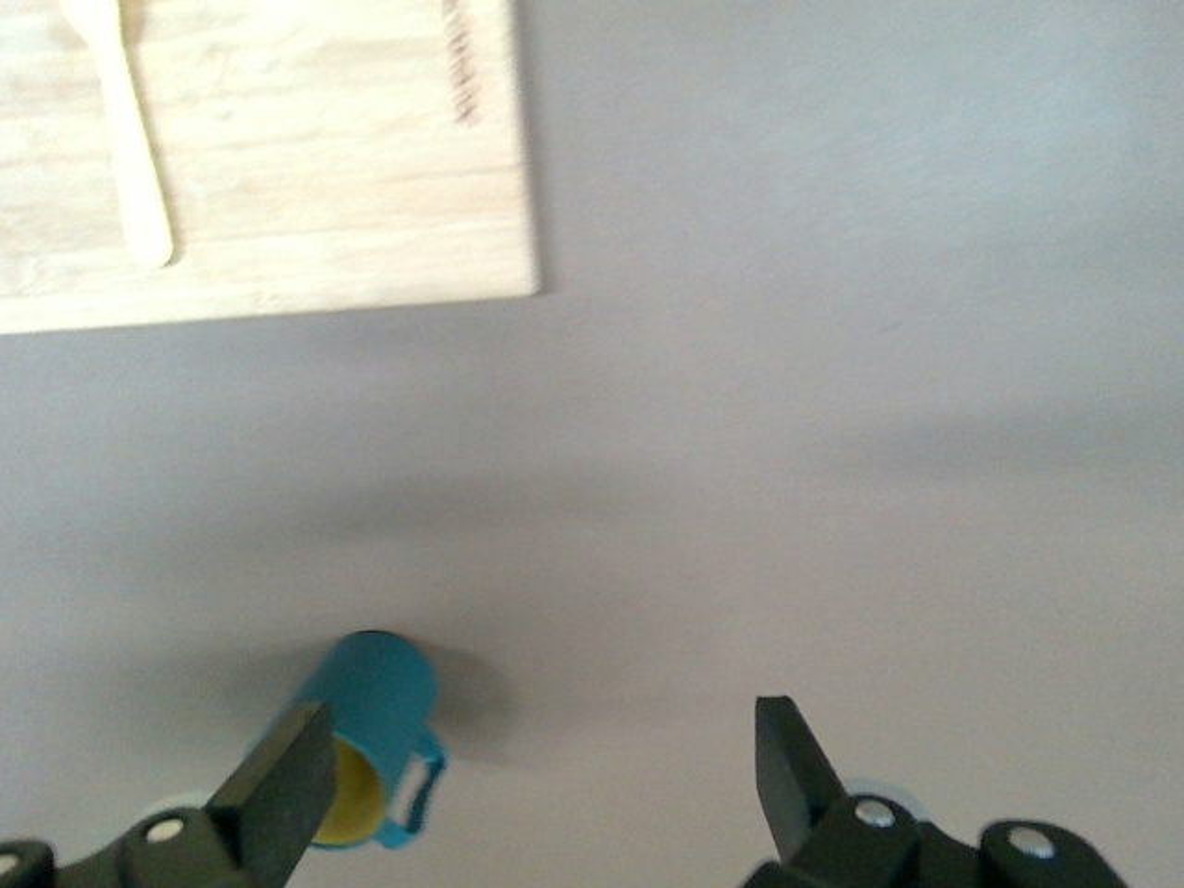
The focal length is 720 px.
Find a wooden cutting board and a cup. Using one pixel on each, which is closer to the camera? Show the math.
Wooden cutting board: pixel (335, 137), depth ~ 34.5 cm
Cup: pixel (376, 683), depth ~ 40.2 cm
Compare the depths: 34.5 < 40.2
Answer: wooden cutting board
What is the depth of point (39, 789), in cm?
49.7
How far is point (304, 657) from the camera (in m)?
0.454
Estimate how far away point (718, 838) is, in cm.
48.0
